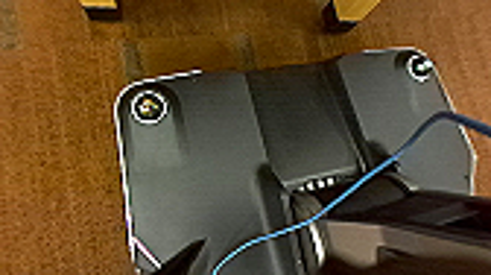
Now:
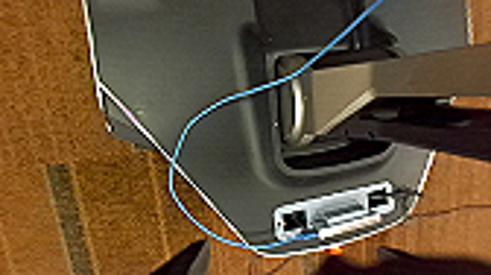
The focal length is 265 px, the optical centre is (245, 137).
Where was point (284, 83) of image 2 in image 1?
[303, 226]
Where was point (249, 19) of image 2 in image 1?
[262, 159]
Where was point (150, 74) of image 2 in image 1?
[178, 222]
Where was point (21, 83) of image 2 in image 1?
[58, 220]
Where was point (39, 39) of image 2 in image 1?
[78, 179]
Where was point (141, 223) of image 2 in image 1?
out of view
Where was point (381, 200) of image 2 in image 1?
out of view
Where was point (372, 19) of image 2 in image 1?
[373, 144]
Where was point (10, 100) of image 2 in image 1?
[46, 239]
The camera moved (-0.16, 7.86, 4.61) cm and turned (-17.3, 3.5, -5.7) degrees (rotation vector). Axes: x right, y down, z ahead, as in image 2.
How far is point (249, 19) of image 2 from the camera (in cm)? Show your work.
Match in image 1: (262, 159)
Lens distortion: small
With the camera's turn undone = (262, 159) rotated by (17.3, -3.5, 5.7) degrees = (248, 79)
Disparity in y = 79 − 19 = 60 px
Pixels from centre = 79 − 137 = -58 px
Depth = (focal length × move down − pixels from centre × move ahead) ÷ disparity = (265 × 7.86 − (-58) × 4.61) ÷ 60 = (2082.9 − (-267.38)) ÷ 60 = 2350.28 ÷ 60 = 39.2 cm
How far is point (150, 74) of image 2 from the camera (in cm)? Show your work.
Match in image 1: (178, 222)
Lens distortion: small
With the camera's turn undone = (178, 222) rotated by (17.3, -3.5, 5.7) degrees = (160, 133)
Disparity in y = 133 − 74 = 59 px
Pixels from centre = 133 − 137 = -4 px
Depth = (focal length × move down − pixels from centre × move ahead) ÷ disparity = (265 × 7.86 − (-4) × 4.61) ÷ 59 = (2082.9 − (-18.44)) ÷ 59 = 2101.34 ÷ 59 = 35.6 cm
